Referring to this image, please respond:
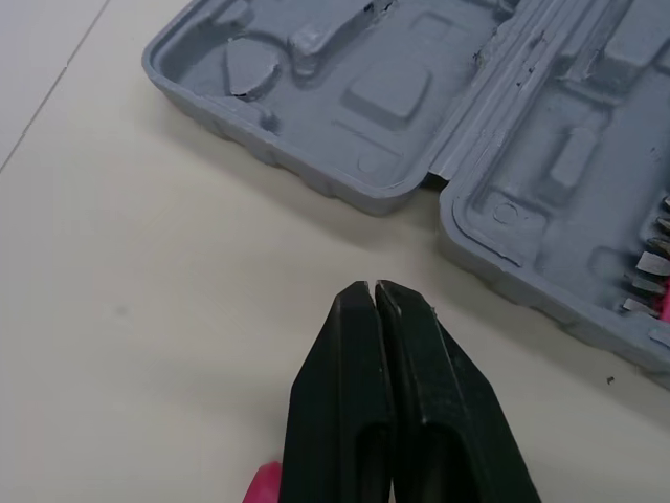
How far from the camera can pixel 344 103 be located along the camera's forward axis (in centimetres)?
16.0

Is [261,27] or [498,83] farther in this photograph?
[261,27]

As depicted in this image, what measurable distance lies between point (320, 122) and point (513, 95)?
6.9cm

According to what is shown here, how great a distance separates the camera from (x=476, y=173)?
0.135 m

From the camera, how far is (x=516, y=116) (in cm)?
13.9

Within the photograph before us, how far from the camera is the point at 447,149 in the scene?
0.144m

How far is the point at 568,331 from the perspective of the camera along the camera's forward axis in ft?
0.429

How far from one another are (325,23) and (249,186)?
3.11 inches

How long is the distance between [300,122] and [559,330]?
0.383ft

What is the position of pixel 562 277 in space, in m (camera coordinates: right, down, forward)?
(0.071, 0.008, 0.130)

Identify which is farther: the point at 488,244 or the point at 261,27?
the point at 261,27

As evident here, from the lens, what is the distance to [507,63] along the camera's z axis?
0.488 feet

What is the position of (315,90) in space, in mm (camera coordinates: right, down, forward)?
(-9, -64, 164)

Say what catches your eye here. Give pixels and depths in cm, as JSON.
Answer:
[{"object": "case", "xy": [418, 94], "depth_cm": 15.6}]

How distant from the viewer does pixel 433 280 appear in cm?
13.7

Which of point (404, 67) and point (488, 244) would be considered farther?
point (404, 67)

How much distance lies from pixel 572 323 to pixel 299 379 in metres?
0.095

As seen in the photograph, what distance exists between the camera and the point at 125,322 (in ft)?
0.465
